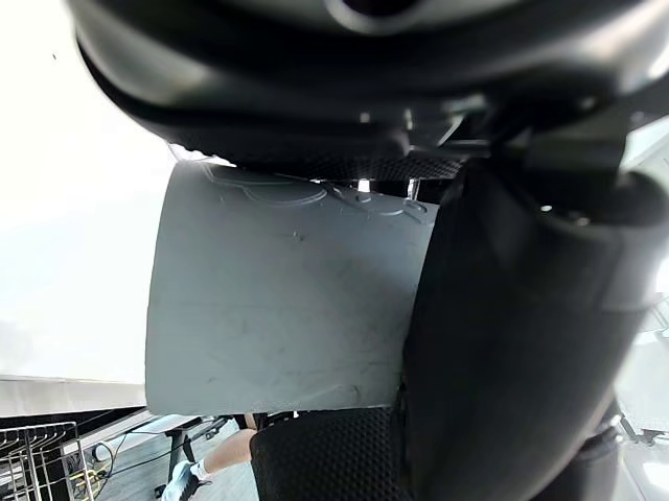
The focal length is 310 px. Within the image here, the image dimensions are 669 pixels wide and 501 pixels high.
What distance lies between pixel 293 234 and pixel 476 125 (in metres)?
0.045

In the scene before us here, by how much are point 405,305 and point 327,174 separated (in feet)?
0.122

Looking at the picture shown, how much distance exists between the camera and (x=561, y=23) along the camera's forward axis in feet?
0.121

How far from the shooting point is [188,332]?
67mm

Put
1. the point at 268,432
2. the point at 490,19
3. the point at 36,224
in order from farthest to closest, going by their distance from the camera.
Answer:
1. the point at 36,224
2. the point at 268,432
3. the point at 490,19

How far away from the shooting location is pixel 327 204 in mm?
79

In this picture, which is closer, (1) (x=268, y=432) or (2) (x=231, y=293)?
(2) (x=231, y=293)

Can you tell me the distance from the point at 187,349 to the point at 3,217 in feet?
0.721

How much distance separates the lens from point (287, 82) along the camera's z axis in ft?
0.149

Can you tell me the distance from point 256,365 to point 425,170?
0.186ft

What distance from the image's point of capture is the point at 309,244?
0.245 feet

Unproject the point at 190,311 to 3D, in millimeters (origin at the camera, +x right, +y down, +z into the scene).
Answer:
(-34, 10, 67)

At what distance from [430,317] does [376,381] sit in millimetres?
23

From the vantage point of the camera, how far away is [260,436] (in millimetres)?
143

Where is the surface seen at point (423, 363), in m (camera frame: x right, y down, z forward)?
(0.015, 0.020, 0.062)

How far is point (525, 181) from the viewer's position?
4.7cm

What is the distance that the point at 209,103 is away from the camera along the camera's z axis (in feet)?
0.161

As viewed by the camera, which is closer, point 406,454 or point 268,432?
point 406,454

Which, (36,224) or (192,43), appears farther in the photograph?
(36,224)

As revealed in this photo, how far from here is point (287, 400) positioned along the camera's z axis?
70mm

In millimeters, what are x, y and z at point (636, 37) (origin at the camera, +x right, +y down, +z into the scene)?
(35, -28, 37)

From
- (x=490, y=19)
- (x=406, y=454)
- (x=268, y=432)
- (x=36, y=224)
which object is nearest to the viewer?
(x=490, y=19)
